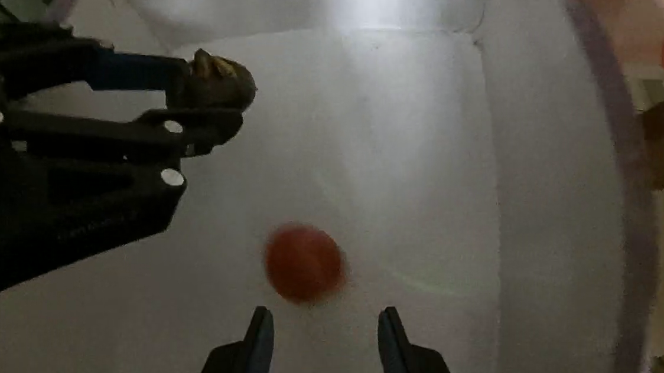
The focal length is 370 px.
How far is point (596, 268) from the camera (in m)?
0.116
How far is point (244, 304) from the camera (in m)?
0.219
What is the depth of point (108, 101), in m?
0.178
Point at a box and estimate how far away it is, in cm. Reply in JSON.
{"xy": [440, 169], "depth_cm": 21.7}
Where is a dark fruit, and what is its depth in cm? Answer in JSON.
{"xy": [221, 80], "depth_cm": 14.1}
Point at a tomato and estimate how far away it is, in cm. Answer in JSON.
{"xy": [304, 264], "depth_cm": 21.6}
